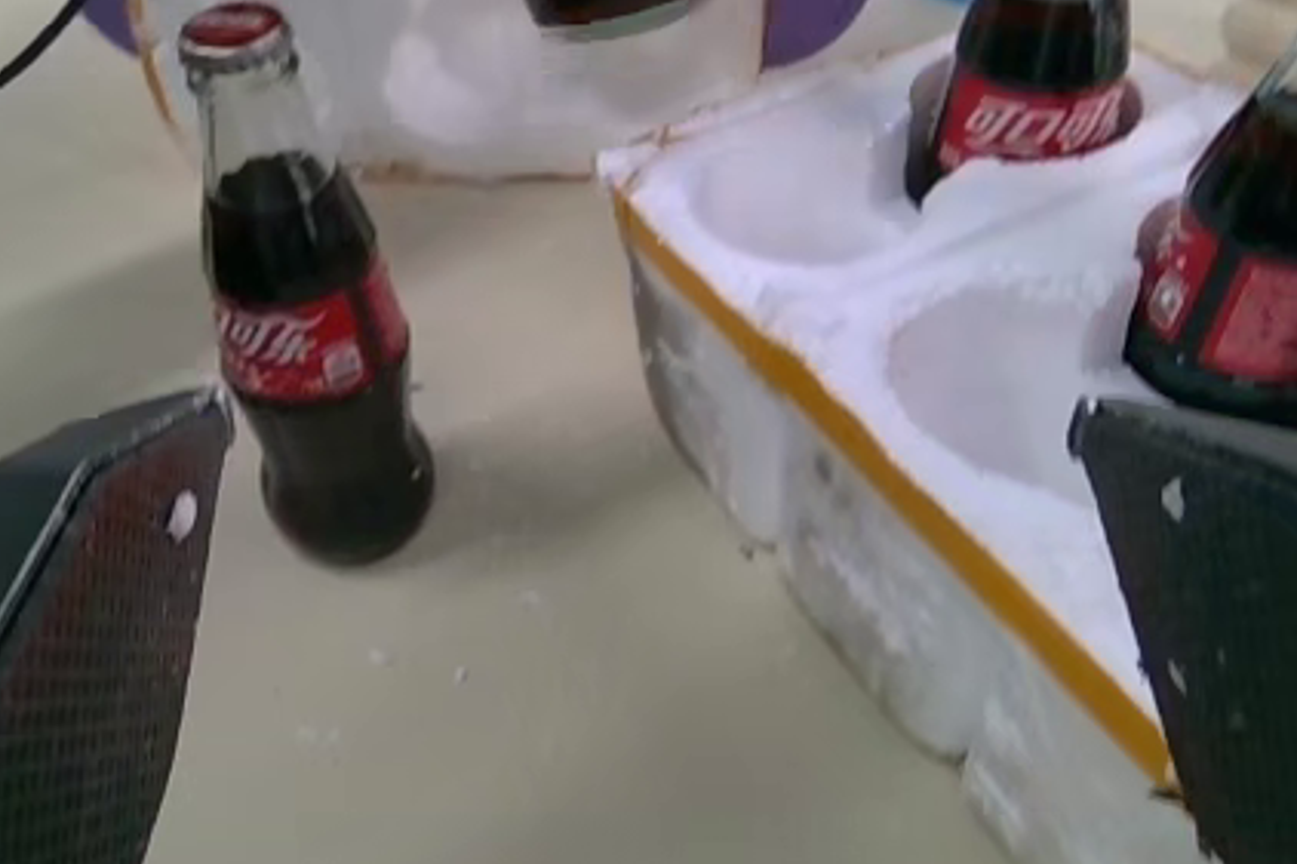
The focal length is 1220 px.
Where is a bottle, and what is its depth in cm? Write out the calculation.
Position in the image: (302, 299)
Opposite edges: (217, 298), (384, 267)
Span in the image = √((384 - 217)² + (298 - 267)²) = 170 px
Physical span ≈ 4.5 cm
Distance from the camera = focal length × physical span / span in the image = 1220 × 4.5 / 170 = 32.3 cm
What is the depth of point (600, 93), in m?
0.49
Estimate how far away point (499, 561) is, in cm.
38.2
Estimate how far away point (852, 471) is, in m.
0.29
